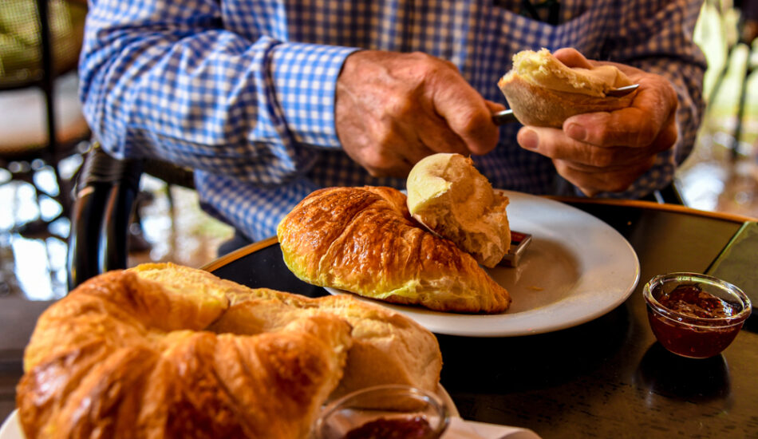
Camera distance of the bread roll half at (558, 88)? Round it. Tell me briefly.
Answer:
The bread roll half at (558, 88) sits about 55 centimeters away.
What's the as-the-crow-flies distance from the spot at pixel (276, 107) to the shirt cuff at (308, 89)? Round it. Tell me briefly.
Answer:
Roughly 4 centimeters in a straight line.
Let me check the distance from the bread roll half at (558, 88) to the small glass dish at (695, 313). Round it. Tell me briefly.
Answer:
Straight line: 16 centimeters.
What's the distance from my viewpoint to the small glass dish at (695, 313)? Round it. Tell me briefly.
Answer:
Around 48 centimeters.
